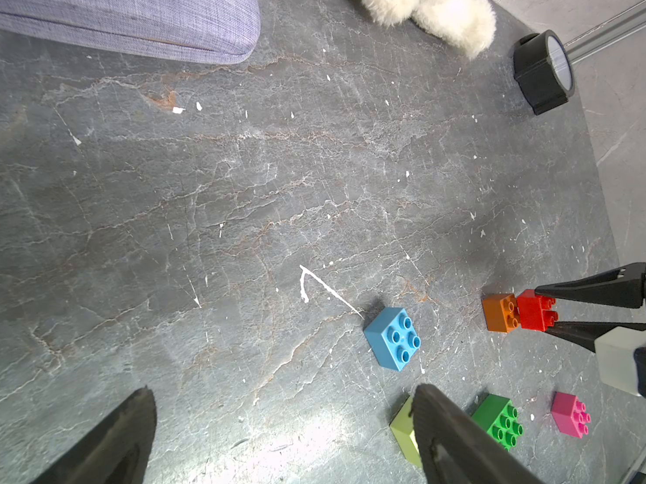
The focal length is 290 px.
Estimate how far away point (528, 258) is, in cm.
38.7
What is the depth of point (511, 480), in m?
0.06
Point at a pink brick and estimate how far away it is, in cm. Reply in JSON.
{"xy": [569, 412], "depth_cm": 34.5}
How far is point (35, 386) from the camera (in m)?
0.13
